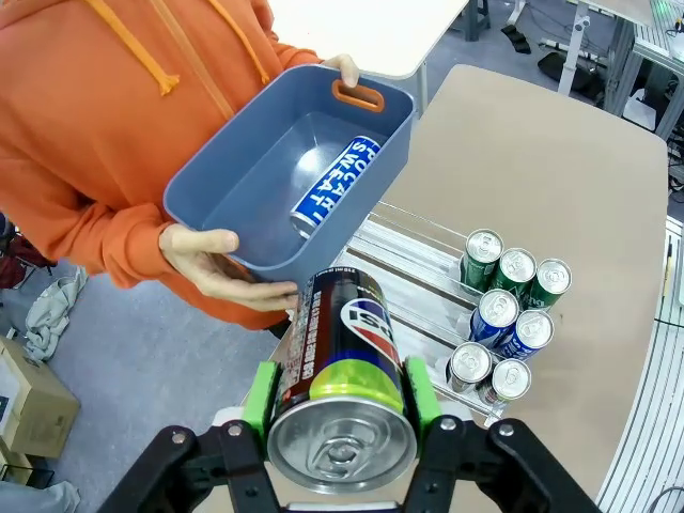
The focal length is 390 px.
**How far away from the viewer does the black can at pixel x=342, y=342 sit? Round it. Use a full sentence.**
Measured from the camera, the black can at pixel x=342, y=342 is 5in away.

**How far does the camera sit from the spot at pixel x=124, y=406? Round it. Use a full sentence.**
Judging by eye, the spot at pixel x=124, y=406 is 61in from the camera.

**How far away does the blue tub at pixel x=268, y=182 sit from the point where this was shot? Round it. Use a full sentence.**
The camera sees the blue tub at pixel x=268, y=182 at a depth of 20in.

**The spot at pixel x=198, y=67 is how far from the camera? Round it. Use a full sentence.**
The distance between the lens and the spot at pixel x=198, y=67 is 17in.

**What's the camera's distance to the spot at pixel x=410, y=162? Round it. Use a full sentence.**
The depth of the spot at pixel x=410, y=162 is 30in.

**So is the spot at pixel x=136, y=343 further from the camera than 30in, would you say? Reply YES or NO.**
YES.

**What depth does the camera see the spot at pixel x=180, y=403 at? Round it. Use a full sentence.**
The distance from the camera to the spot at pixel x=180, y=403 is 60in.

**Is the spot at pixel x=130, y=245 located more distant from the camera compared to the spot at pixel x=339, y=264? Reply YES or NO.**
NO.

